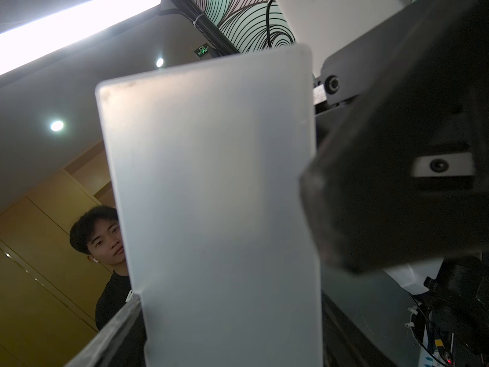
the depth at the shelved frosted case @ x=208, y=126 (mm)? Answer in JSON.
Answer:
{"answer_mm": 70}
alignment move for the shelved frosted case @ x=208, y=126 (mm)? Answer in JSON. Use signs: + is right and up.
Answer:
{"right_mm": -6, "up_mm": 72}
